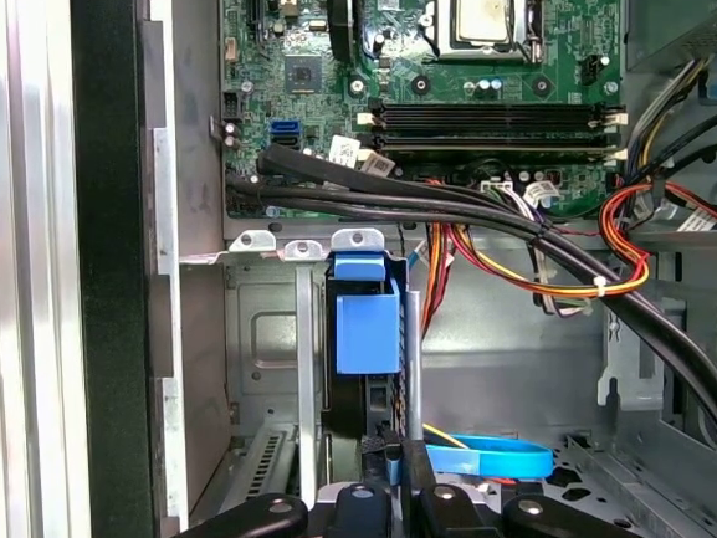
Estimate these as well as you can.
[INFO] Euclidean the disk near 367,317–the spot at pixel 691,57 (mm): 270
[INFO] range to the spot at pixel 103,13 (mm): 139
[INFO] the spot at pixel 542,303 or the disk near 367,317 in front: disk near 367,317
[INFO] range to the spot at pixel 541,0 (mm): 293
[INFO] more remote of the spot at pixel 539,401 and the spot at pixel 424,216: spot at pixel 539,401
